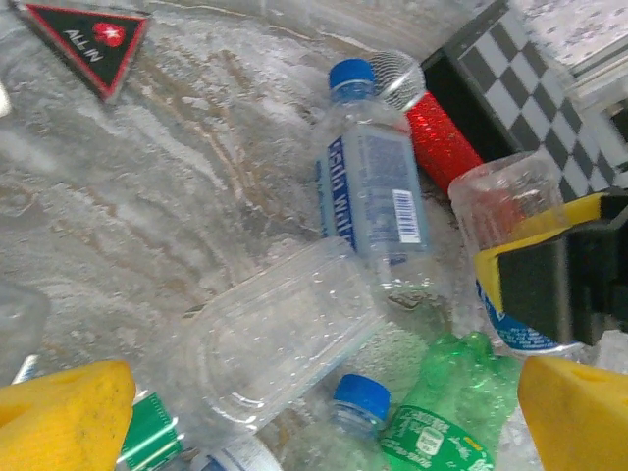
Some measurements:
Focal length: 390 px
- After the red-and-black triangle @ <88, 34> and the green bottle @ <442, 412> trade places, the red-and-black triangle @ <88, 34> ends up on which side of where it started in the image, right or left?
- right
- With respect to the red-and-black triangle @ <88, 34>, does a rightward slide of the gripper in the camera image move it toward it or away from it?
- away from it
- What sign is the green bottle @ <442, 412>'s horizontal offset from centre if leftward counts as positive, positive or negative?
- negative
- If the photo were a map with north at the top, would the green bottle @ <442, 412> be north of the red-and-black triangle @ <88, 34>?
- no
